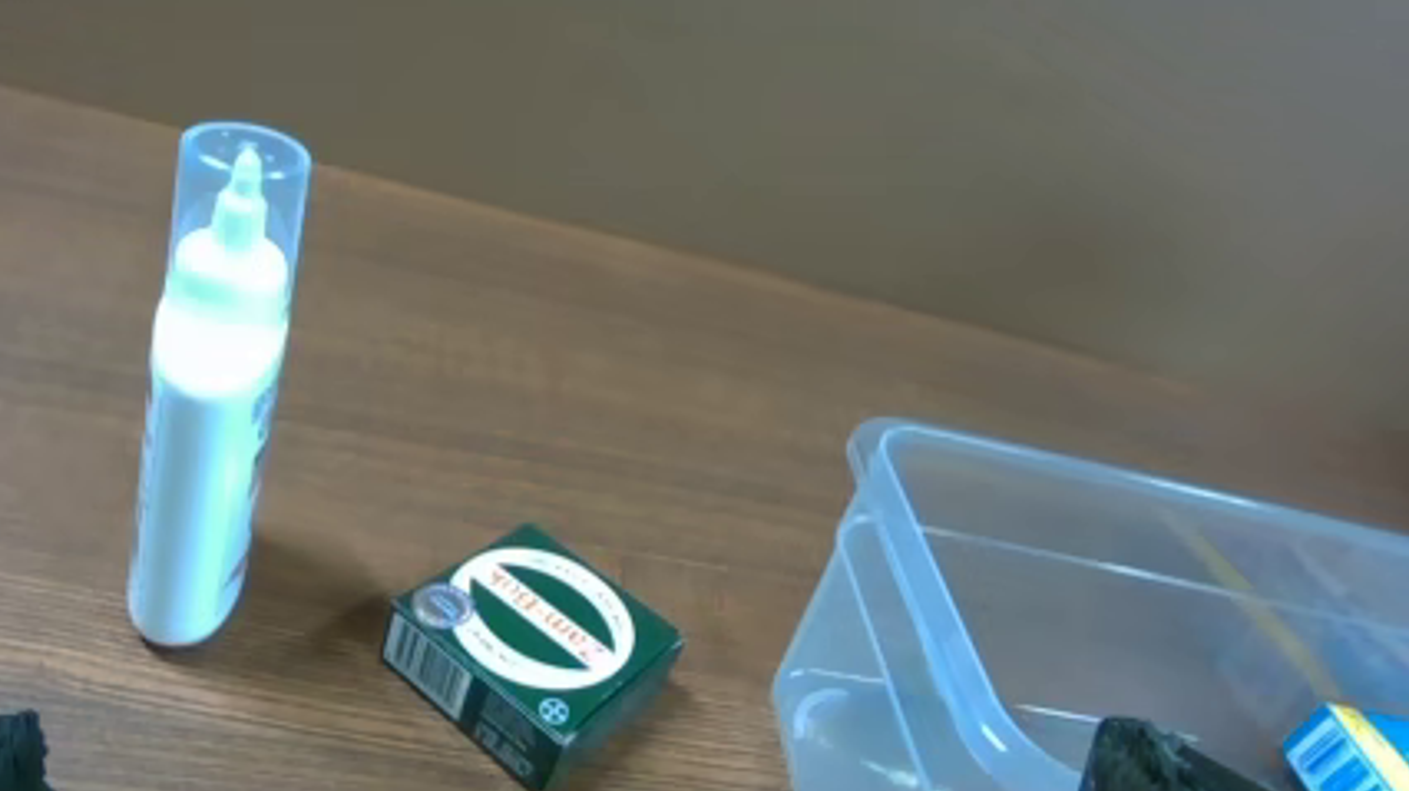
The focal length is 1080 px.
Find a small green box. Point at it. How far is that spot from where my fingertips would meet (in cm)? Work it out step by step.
Where the fingertips would meet: at (560, 773), depth: about 9.5 cm
Small green box: at (537, 653), depth: about 29.8 cm
Ahead = object depth - fingertip depth = 29.8 - 9.5 = 20.3 cm
Right of the fingertips: about -0.8 cm
Down from the fingertips: about 3.9 cm
Total distance = sqrt(ahead^2 + right^2 + down^2) = sqrt(20.3^2 + (-0.8)^2 + 3.9^2) = 20.7 cm
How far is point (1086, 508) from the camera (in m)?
0.326
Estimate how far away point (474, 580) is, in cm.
31.5
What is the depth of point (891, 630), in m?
0.269
